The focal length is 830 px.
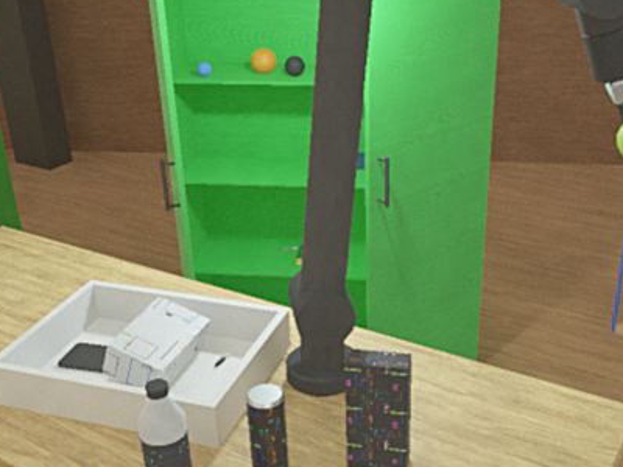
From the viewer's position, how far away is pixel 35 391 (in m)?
1.323

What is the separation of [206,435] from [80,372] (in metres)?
0.316

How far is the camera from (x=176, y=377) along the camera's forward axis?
4.623 ft

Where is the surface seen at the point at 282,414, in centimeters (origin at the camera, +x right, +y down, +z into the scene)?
(-3.9, 24.8, 113.1)

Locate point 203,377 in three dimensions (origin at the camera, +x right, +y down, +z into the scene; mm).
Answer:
(-183, 244, 1406)

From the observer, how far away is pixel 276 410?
3.666 feet

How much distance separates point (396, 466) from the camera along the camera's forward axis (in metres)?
1.159

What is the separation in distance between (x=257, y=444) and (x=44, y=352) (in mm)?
508

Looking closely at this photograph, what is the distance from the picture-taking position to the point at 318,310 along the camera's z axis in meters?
1.285

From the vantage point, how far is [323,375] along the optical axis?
1.339 m

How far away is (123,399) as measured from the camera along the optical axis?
126.4cm

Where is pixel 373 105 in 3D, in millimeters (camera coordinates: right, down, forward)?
(141, -293, 1921)

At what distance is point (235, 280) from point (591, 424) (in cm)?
170.4

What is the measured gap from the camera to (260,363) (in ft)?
4.473

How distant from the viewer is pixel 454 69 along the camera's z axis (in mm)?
2055

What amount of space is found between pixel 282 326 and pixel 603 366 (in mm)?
1467
